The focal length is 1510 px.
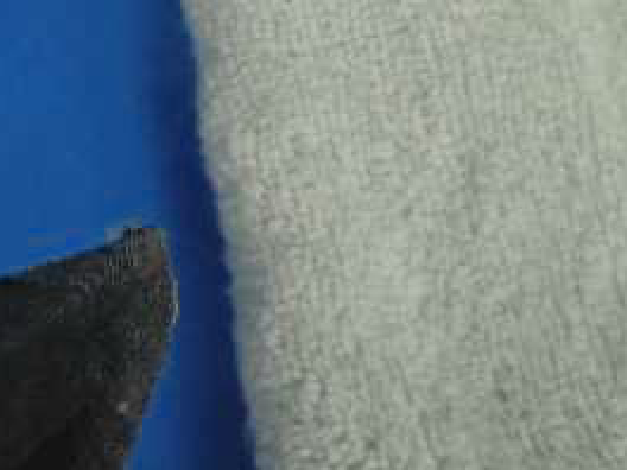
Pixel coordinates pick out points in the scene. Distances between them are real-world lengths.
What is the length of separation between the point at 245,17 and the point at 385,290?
5.1 cm

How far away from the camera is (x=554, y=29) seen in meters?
0.256

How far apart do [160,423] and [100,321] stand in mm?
116

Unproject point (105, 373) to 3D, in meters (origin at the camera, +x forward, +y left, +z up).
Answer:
(0.146, 0.020, -0.013)

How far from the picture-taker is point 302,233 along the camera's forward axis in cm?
24.8

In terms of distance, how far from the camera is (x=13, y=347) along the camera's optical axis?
0.404 feet

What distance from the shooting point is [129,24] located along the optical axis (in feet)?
0.848

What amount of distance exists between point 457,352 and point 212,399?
1.67 inches

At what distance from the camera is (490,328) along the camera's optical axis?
24.7 centimetres

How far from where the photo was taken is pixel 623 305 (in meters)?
0.249

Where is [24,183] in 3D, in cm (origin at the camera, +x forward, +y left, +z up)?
(25.5, 4.8, 0.9)

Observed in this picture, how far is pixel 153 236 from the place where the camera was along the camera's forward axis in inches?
6.38

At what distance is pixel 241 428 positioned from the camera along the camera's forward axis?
0.256 meters

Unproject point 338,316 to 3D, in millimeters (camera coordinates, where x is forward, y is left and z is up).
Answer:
(246, -4, -13)

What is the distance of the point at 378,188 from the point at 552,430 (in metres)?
0.049

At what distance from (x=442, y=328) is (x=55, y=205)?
0.068 metres

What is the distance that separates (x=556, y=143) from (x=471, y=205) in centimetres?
1.8

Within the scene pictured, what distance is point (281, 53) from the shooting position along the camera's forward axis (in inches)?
9.92
